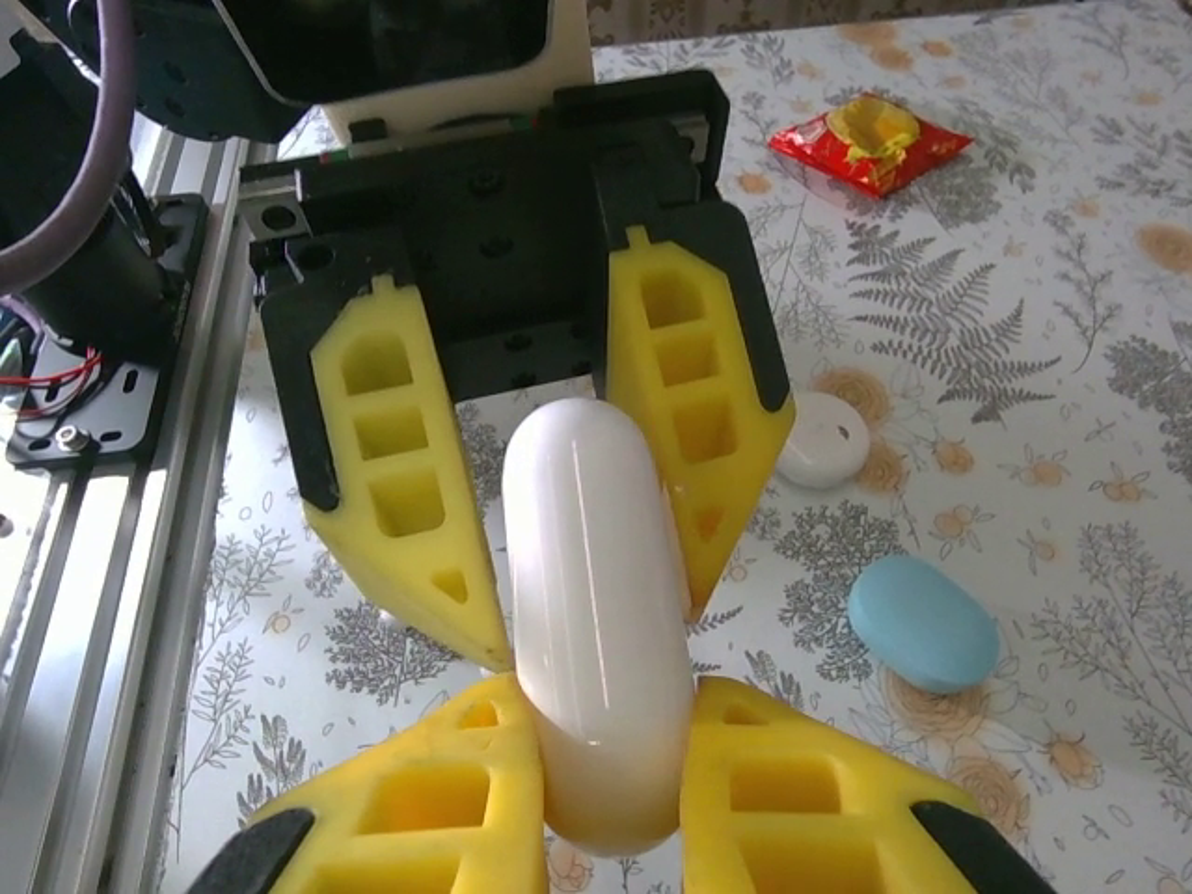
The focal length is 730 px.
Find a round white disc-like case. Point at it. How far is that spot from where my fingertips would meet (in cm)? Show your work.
Where the fingertips would meet: pixel (610, 723), depth ~ 9.3 cm
Round white disc-like case: pixel (820, 447), depth ~ 33.7 cm
Ahead = object depth - fingertip depth = 33.7 - 9.3 = 24.4 cm
Right of the fingertips ~ 10.0 cm
Down from the fingertips ~ -3.5 cm
Straight-line distance = sqrt(ahead**2 + right**2 + down**2) = sqrt(24.4**2 + 10.0**2 + (-3.5)**2) = 26.6 cm
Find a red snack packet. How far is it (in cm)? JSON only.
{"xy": [872, 146], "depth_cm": 45.8}
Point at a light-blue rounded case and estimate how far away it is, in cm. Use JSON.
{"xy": [926, 624], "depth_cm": 28.5}
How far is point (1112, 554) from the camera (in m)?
0.33
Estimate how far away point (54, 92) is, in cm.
31.9
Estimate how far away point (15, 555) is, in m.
0.34
